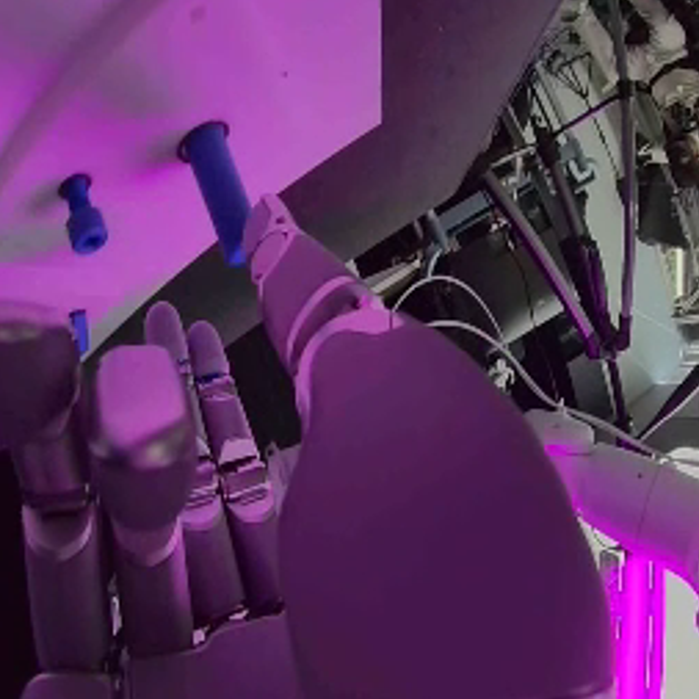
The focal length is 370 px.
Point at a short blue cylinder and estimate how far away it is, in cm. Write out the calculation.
Position in the image: (205, 147)
Edge pixels: (199, 127), (237, 263)
Apparent size = √((237 - 199)² + (263 - 127)²) = 141 px
Real size ≈ 4.6 cm
Depth = focal length · real size / apparent size = 370 · 4.6 / 141 = 12.1 cm
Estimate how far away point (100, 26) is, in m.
0.067
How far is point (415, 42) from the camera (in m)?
0.153
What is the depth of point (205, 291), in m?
0.328
